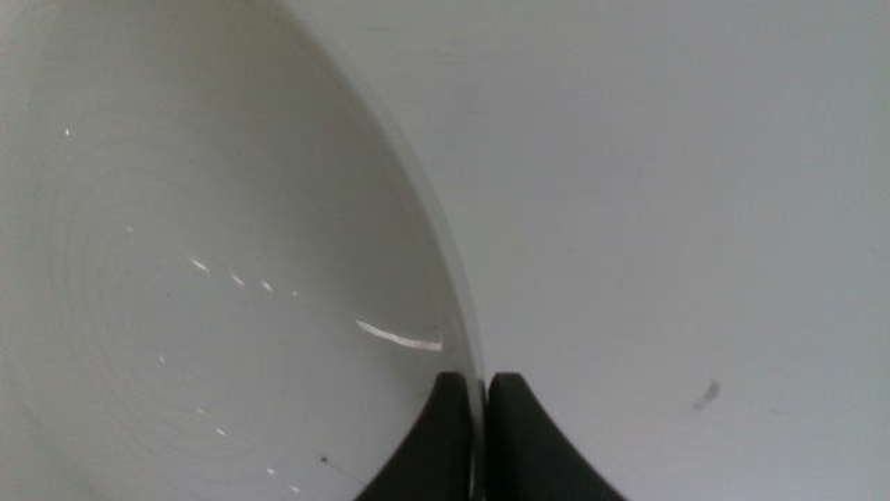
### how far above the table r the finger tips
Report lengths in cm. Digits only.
13.5

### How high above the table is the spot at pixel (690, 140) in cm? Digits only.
0.0

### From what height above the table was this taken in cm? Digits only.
25.2

